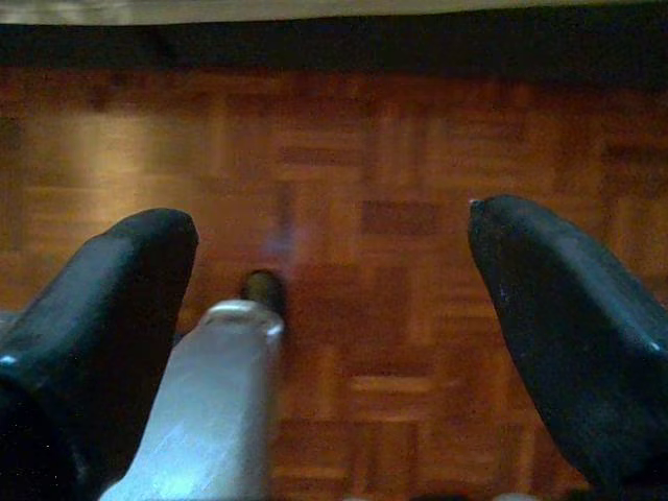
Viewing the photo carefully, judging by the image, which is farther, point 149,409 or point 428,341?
point 428,341

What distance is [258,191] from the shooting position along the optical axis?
647mm

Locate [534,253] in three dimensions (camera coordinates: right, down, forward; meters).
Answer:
(0.036, 0.001, 0.074)

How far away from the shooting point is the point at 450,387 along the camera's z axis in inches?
27.17

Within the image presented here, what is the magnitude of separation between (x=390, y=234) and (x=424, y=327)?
161 millimetres

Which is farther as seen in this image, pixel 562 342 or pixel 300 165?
pixel 300 165

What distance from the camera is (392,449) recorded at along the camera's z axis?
2.302 feet

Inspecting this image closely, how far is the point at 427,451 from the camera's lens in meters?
0.703

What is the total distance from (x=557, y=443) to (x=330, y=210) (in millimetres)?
588

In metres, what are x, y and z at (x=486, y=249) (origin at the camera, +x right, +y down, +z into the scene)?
(0.035, 0.001, 0.095)

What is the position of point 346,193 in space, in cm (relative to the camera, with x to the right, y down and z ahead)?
(1.9, -8.3, 64.9)

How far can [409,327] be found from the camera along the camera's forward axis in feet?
2.214

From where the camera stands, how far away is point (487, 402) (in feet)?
2.281

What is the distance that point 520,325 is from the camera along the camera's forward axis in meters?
0.080

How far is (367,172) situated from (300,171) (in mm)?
105

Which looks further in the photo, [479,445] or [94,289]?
[479,445]

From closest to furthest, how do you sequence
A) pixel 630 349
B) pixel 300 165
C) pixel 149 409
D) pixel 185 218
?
pixel 630 349 → pixel 149 409 → pixel 185 218 → pixel 300 165

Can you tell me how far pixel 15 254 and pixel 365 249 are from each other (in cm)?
55.4

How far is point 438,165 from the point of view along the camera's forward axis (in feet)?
2.129

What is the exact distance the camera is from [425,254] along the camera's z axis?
659 mm

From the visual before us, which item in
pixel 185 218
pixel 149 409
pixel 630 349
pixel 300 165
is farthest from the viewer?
pixel 300 165

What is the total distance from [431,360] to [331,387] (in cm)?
17.0
